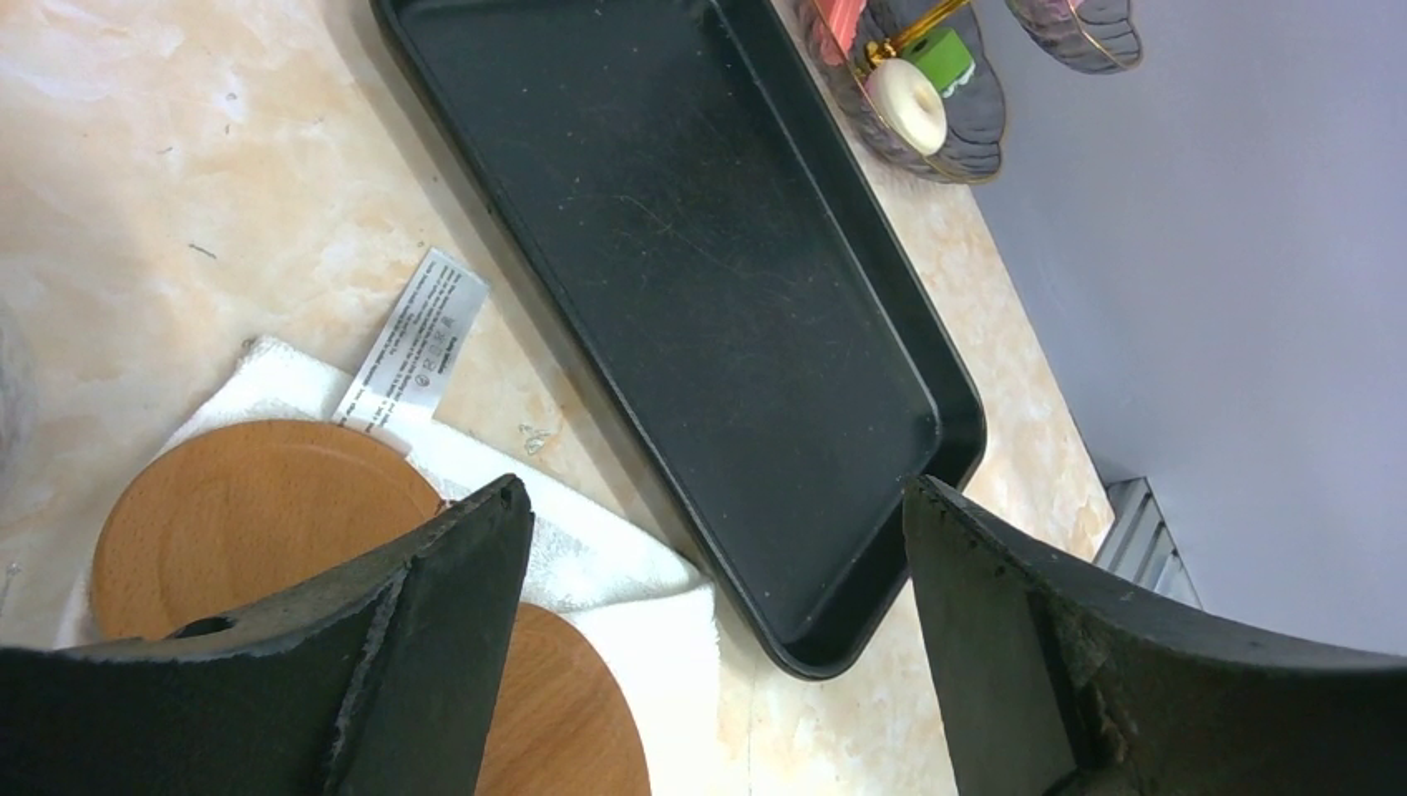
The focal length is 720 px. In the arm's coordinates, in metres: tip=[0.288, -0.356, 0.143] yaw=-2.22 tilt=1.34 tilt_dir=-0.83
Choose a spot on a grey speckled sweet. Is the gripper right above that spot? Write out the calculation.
Grey speckled sweet: at (17, 380)
Going straight down, the gripper lands at: (481, 574)
Offset right in the image ≈ -0.128 m
Offset up in the image ≈ 0.033 m
Image right, in the arm's axes = (cos(yaw), sin(yaw)) = (cos(-2.22), sin(-2.22)) = (-0.605, -0.797)
Image up, in the arm's axes = (-sin(yaw), cos(yaw)) = (0.797, -0.605)
Move = offset right × image right + offset up × image up = -0.128 × (-0.605, -0.797) + 0.033 × (0.797, -0.605) = (0.104, 0.082) m
Target = tip + move = (0.288, -0.356) + (0.104, 0.082) = (0.392, -0.274) m
Distance to move = √(0.104² + 0.082²) = 0.132 m
Lined up (within 0.02 m)? 0.132 ≥ 0.02, so no
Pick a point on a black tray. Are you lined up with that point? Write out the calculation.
Black tray: at (632, 115)
Going straight down, the gripper lands at: (481, 574)
Offset right in the image ≈ 0.041 m
Offset up in the image ≈ 0.223 m
Image right, in the arm's axes = (cos(yaw), sin(yaw)) = (cos(-2.22), sin(-2.22)) = (-0.605, -0.797)
Image up, in the arm's axes = (-sin(yaw), cos(yaw)) = (0.797, -0.605)
Move = offset right × image right + offset up × image up = 0.041 × (-0.605, -0.797) + 0.223 × (0.797, -0.605) = (0.153, -0.168) m
Target = tip + move = (0.288, -0.356) + (0.153, -0.168) = (0.441, -0.524) m
Distance to move = √(0.153² + (-0.168)²) = 0.227 m
Lined up (within 0.02 m)? 0.227 ≥ 0.02, so no
